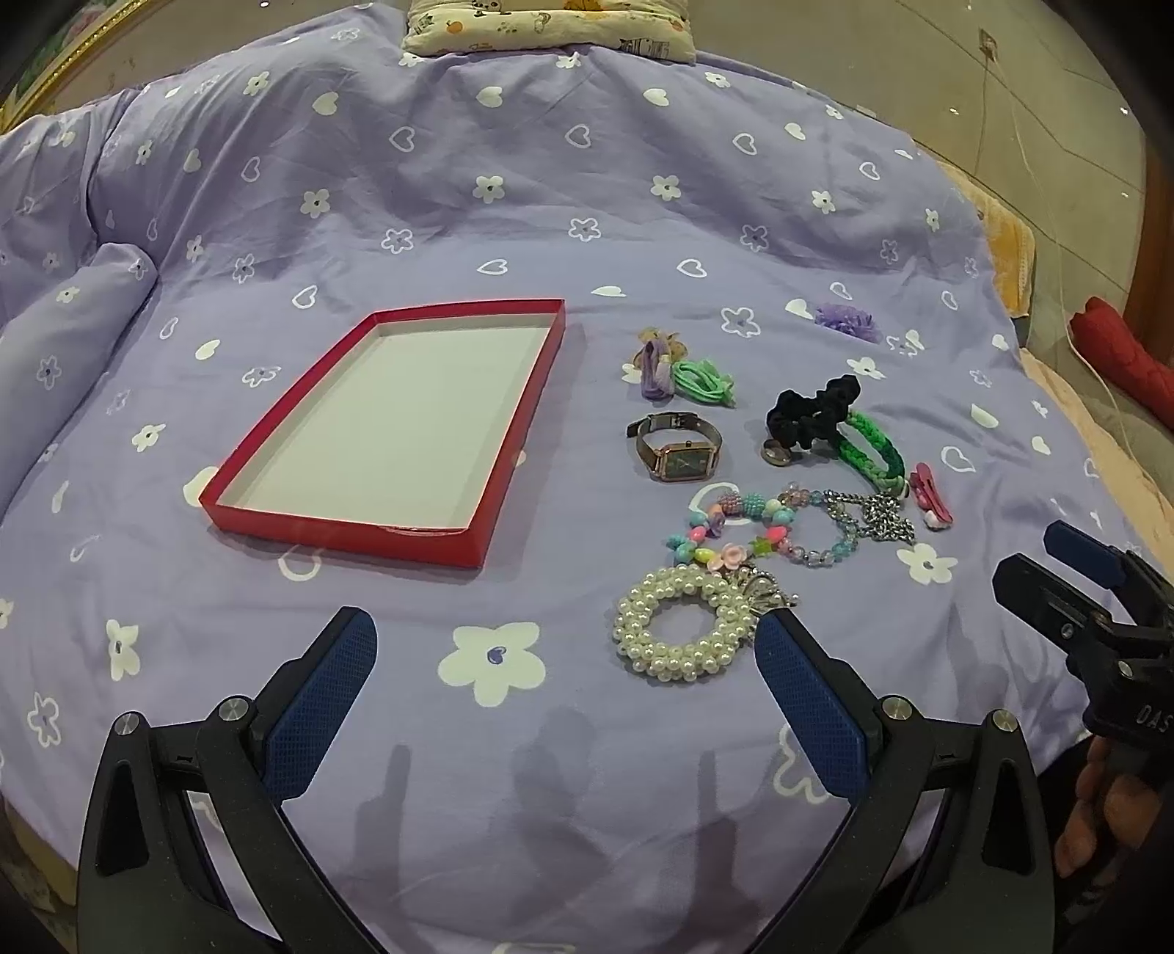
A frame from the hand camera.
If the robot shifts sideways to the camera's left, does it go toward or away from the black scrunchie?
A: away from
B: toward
A: away from
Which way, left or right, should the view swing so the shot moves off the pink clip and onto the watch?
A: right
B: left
B: left
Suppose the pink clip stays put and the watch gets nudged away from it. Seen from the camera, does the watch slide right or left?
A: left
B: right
A: left
